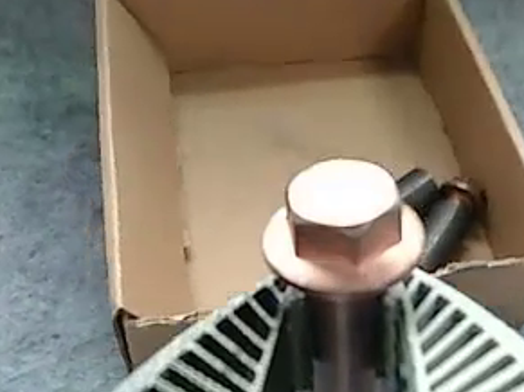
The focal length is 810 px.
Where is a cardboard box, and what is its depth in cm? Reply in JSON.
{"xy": [233, 85], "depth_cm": 37.4}
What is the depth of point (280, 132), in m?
0.361
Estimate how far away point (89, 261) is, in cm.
31.2
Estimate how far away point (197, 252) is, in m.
0.316
